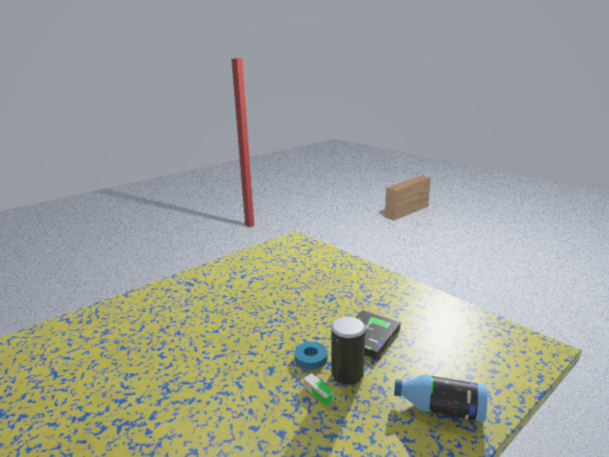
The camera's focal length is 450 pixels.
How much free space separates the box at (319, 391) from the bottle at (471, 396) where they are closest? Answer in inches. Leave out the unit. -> 4
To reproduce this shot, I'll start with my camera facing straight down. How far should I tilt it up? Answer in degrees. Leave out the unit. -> 67
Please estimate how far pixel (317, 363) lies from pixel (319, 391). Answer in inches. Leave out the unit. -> 4
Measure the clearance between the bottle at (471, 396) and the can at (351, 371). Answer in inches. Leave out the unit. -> 3
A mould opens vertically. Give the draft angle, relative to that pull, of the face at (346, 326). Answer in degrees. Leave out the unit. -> 90
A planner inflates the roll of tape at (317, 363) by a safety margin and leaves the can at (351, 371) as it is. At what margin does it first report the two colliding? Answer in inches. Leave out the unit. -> 1
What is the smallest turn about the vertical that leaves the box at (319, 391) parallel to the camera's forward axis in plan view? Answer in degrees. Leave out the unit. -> 38
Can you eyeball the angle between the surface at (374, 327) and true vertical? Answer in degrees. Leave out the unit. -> 90
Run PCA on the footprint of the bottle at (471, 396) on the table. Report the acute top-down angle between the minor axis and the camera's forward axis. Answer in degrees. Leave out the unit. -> 16
